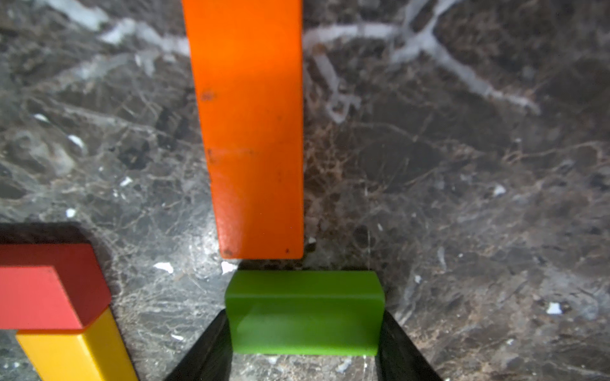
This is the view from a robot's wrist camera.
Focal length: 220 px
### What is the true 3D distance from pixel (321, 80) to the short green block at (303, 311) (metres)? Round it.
About 0.08 m, straight-line.

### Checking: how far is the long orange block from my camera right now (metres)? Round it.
Depth: 0.06 m.

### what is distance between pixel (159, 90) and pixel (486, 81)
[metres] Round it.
roughly 0.11 m

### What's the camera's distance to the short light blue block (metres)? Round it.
The camera can't see the short light blue block from here.

